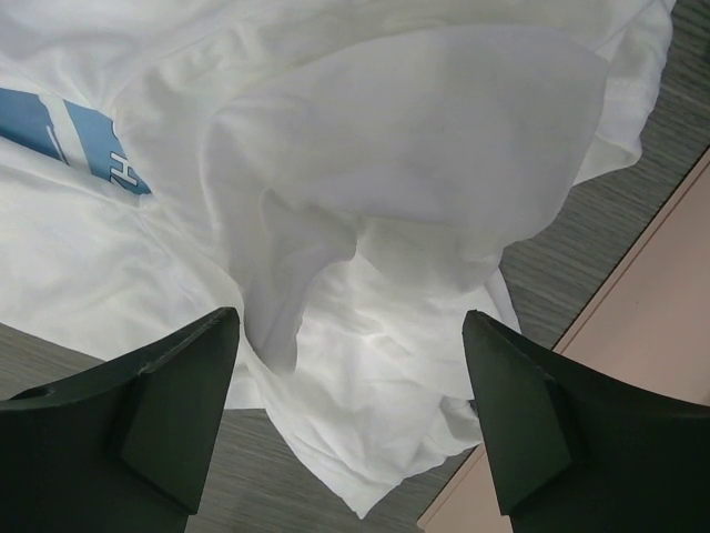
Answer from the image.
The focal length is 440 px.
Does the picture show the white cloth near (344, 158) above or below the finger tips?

Above.

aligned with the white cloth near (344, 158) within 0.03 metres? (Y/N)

N.

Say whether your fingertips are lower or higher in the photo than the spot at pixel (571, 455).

Higher.

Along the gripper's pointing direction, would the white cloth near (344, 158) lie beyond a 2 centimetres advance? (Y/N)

Y.

